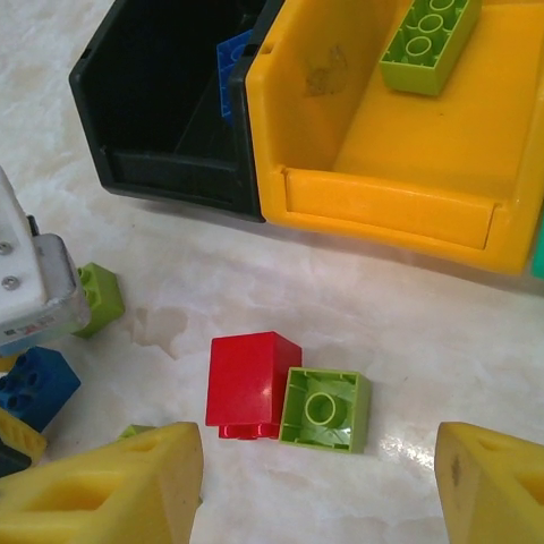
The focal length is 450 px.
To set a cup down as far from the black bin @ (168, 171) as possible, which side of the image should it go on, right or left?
right
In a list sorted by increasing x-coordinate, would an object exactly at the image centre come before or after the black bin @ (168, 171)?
after
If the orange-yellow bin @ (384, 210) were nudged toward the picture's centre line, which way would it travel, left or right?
left
